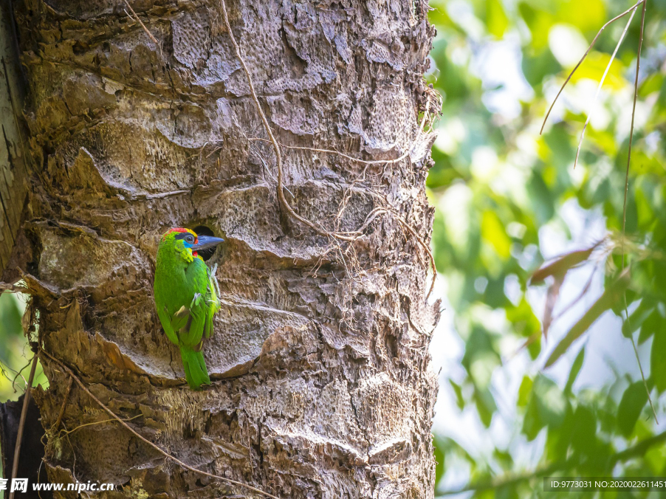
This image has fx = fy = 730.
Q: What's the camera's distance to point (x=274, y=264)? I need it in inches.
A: Close to 34.9 inches.
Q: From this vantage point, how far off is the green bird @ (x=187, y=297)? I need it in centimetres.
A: It's roughly 85.8 centimetres from the lens.
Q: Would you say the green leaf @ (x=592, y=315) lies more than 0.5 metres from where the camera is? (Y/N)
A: Y.
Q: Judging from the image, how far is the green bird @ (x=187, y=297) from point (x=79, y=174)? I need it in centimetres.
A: Around 20.6 centimetres.
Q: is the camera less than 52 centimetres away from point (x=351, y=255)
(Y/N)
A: N.
